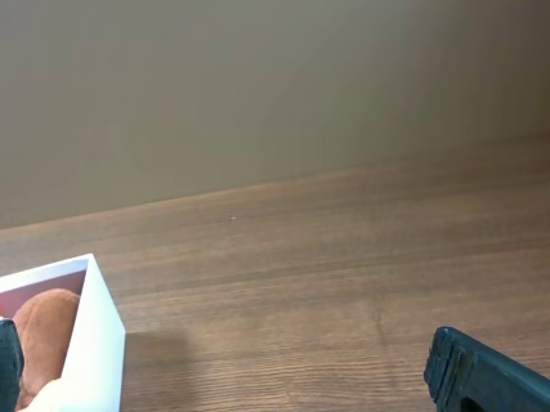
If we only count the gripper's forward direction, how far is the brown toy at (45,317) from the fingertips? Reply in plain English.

Depth-wise, along the approach, the brown toy at (45,317) lies in front of the fingers by 16.3 cm.

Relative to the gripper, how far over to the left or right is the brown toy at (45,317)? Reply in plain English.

I need to move sideways to line up with the brown toy at (45,317), and the move is 13.6 cm to the left.

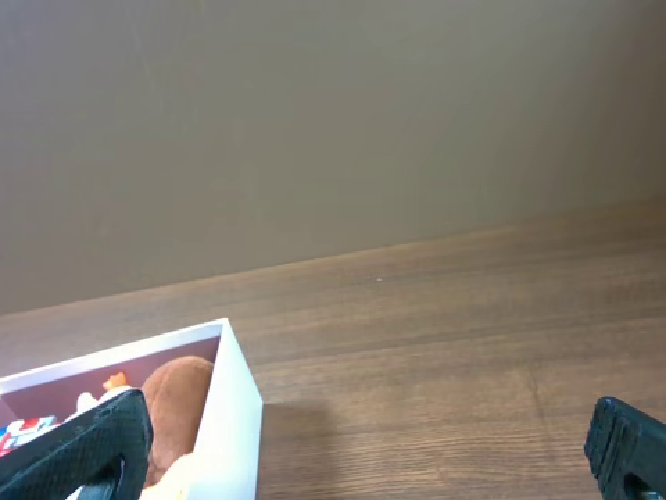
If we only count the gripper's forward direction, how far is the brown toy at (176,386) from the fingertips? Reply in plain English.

Depth-wise, along the approach, the brown toy at (176,386) lies in front of the fingers by 16.3 cm.

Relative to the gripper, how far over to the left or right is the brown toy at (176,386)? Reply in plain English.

I need to move sideways to line up with the brown toy at (176,386), and the move is 13.6 cm to the left.

